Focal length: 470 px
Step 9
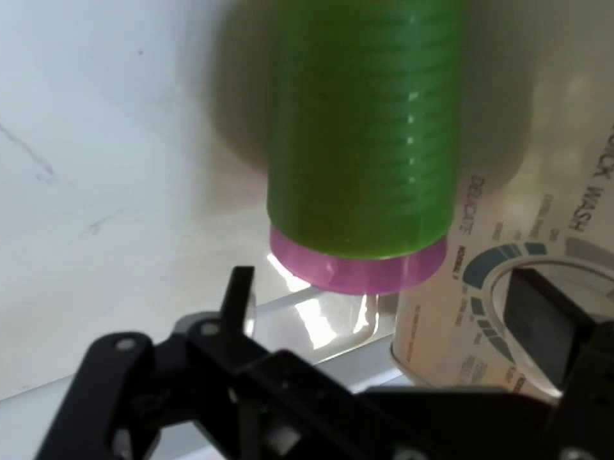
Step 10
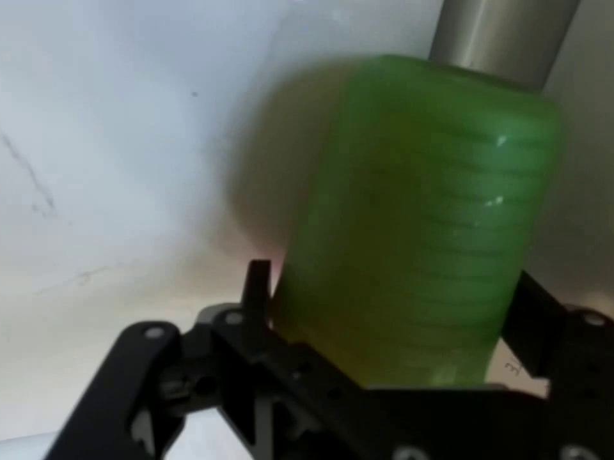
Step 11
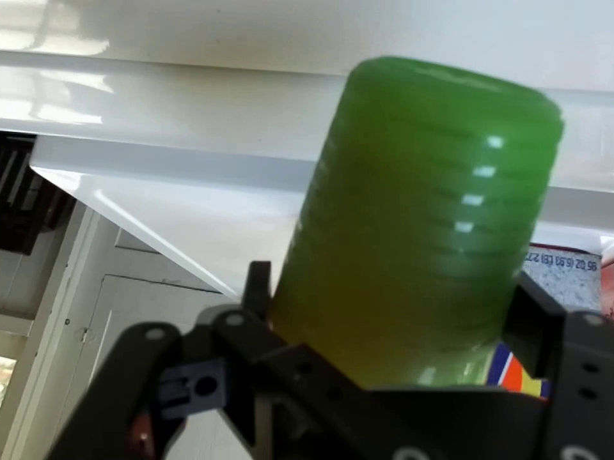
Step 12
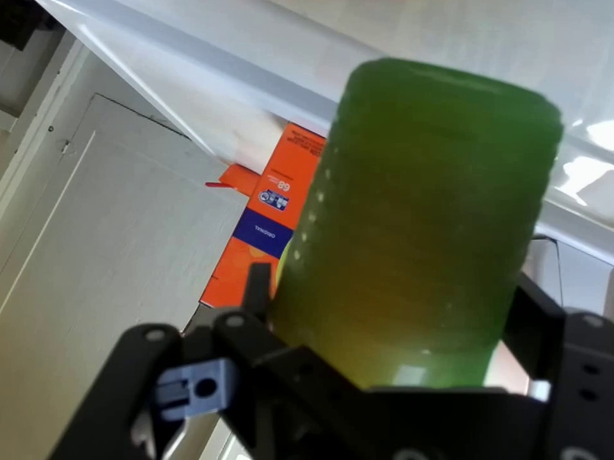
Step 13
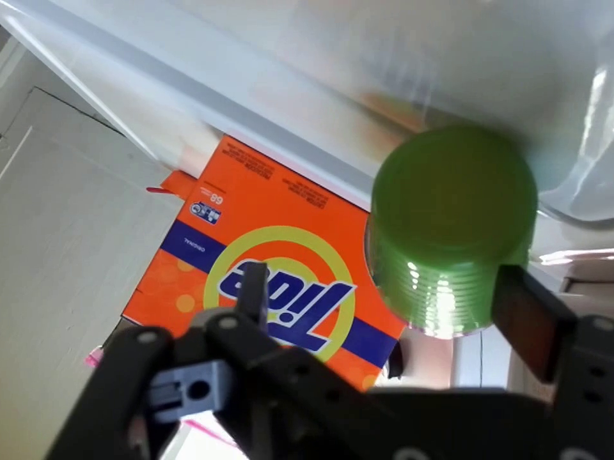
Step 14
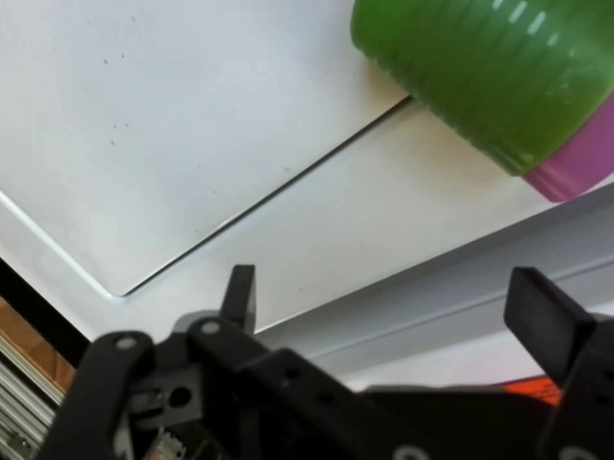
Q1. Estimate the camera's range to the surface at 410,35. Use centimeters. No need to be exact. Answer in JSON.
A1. {"value_cm": 15}

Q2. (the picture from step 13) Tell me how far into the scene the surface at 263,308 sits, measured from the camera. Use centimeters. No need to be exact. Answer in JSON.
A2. {"value_cm": 13}

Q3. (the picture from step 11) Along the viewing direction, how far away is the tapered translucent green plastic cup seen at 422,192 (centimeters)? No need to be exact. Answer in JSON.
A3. {"value_cm": 12}

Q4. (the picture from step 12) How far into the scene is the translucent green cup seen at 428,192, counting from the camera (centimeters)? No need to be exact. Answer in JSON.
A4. {"value_cm": 12}

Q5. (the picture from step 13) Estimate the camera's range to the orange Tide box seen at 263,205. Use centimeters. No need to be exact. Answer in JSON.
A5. {"value_cm": 41}

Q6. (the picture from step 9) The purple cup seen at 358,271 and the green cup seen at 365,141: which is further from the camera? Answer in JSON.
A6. {"value": "purple cup"}

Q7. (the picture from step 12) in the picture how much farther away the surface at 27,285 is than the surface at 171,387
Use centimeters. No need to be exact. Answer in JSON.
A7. {"value_cm": 129}

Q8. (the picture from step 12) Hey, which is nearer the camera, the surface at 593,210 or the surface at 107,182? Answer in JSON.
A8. {"value": "surface at 593,210"}

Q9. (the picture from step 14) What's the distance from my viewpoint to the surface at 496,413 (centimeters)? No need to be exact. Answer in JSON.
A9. {"value_cm": 9}

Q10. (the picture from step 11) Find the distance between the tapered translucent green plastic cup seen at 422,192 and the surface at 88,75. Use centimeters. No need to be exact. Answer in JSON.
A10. {"value_cm": 22}

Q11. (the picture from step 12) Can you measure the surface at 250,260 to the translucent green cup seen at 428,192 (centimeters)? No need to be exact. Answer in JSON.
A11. {"value_cm": 31}

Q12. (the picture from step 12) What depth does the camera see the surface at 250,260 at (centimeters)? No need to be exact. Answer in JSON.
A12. {"value_cm": 42}

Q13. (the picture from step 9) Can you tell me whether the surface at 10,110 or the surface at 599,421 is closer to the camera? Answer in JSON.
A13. {"value": "surface at 599,421"}

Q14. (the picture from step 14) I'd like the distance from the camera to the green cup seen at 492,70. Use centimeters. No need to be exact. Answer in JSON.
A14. {"value_cm": 15}

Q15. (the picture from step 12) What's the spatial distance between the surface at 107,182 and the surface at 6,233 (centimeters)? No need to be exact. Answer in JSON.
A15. {"value_cm": 35}

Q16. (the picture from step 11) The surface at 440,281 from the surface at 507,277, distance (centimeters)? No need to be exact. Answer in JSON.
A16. {"value_cm": 2}

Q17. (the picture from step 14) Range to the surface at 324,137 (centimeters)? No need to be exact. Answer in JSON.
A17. {"value_cm": 26}

